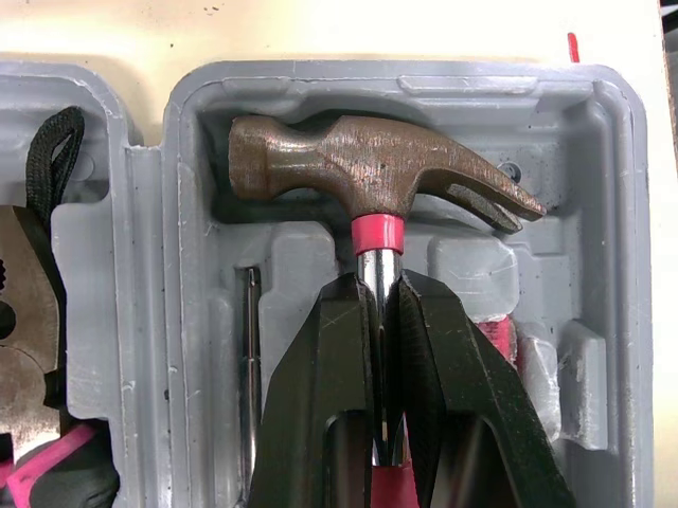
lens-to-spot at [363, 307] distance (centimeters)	8.2
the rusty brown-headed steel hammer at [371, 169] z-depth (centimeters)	9.7
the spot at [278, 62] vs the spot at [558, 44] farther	spot at [558, 44]
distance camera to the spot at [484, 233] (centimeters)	11.0
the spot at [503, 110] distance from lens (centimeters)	10.9
